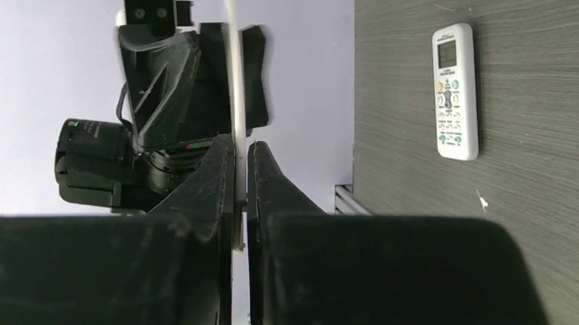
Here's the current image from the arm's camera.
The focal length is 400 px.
Prompt: Looking at the picture, what's the actual width of the white remote control?
A. 0.041 m
B. 0.069 m
Response: A. 0.041 m

Prompt: Roughly how long would you say the white remote control is?
A. 0.130 m
B. 0.231 m
Response: A. 0.130 m

